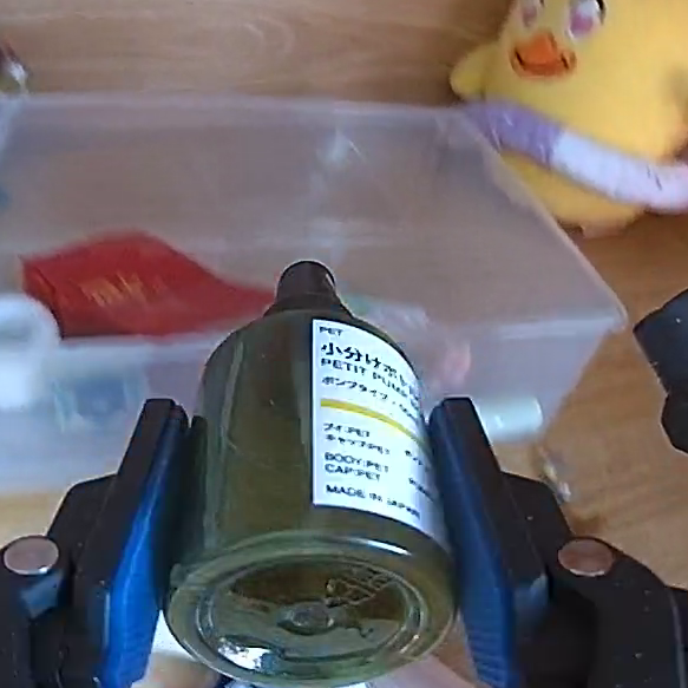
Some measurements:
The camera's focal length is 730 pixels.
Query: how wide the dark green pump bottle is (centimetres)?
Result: 3.5 centimeters
